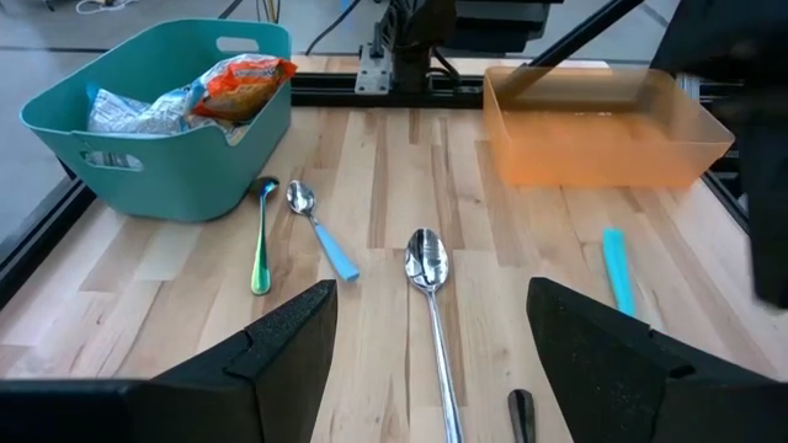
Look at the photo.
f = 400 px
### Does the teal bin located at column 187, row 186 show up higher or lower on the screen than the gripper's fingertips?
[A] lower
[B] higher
[B] higher

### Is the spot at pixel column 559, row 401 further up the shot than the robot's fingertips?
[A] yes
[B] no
[B] no

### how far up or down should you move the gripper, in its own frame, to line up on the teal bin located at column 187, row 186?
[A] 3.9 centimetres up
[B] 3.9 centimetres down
[B] 3.9 centimetres down

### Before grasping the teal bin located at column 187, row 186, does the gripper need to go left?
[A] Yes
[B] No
[A] Yes

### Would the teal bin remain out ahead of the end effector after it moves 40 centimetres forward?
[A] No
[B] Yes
[A] No

